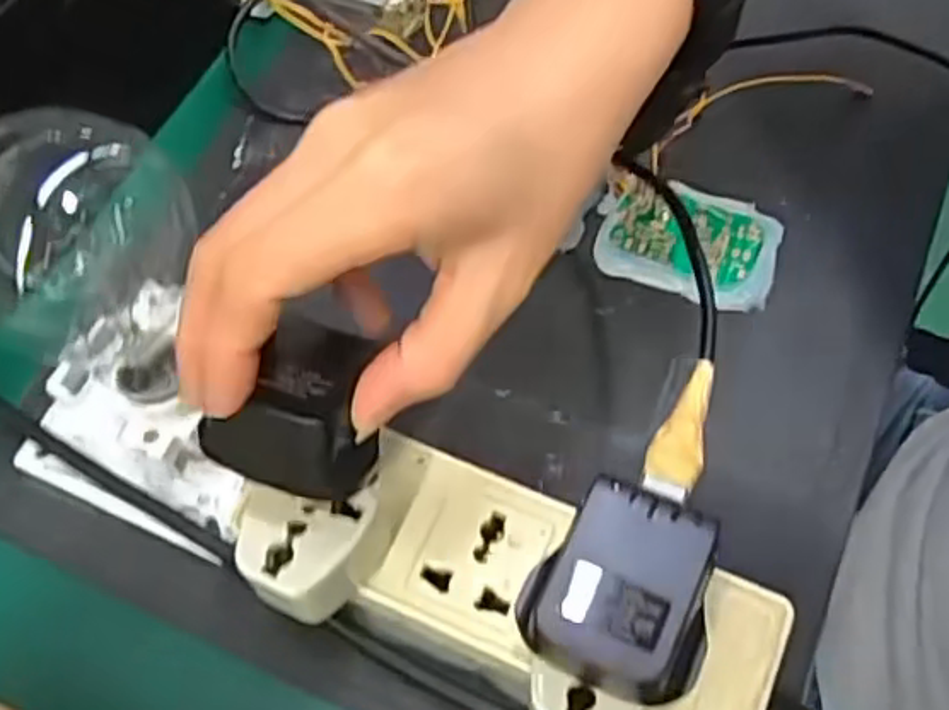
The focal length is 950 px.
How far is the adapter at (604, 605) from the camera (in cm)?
24.1
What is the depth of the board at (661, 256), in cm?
37.6
